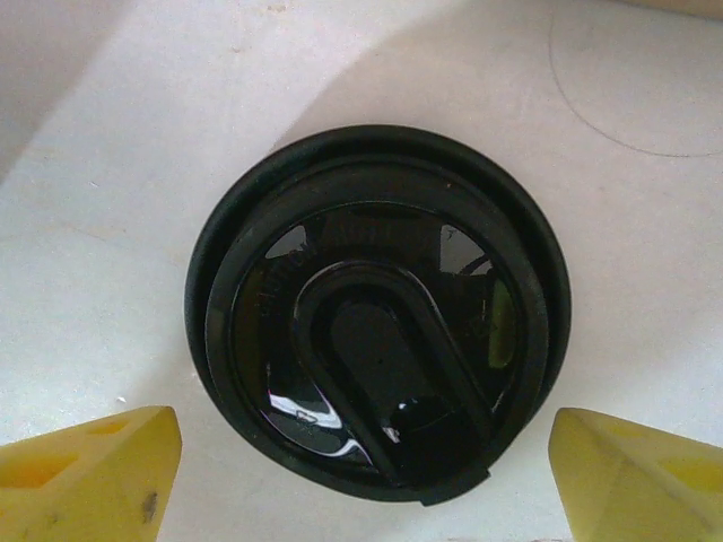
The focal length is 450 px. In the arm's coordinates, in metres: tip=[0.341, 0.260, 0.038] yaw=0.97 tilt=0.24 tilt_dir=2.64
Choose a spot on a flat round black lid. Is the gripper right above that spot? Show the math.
Flat round black lid: at (379, 311)
Where the gripper would land: (365, 427)
Offset right in the picture: about 0.003 m
Offset up in the picture: about 0.026 m
Picture right, in the arm's axes = (cos(yaw), sin(yaw)) = (cos(0.97), sin(0.97)) = (0.565, 0.825)
Picture up, in the arm's axes = (-sin(yaw), cos(yaw)) = (-0.825, 0.565)
Move = offset right * picture right + offset up * picture up = 0.003 * (0.565, 0.825) + 0.026 * (-0.825, 0.565) = (-0.020, 0.017) m
Goal = tip + move = (0.341, 0.260) + (-0.020, 0.017) = (0.321, 0.277) m
Distance to move = sqrt((-0.020)^2 + 0.017^2) = 0.026 m
Lined up (within 0.02 m)? 0.026 >= 0.02, so no
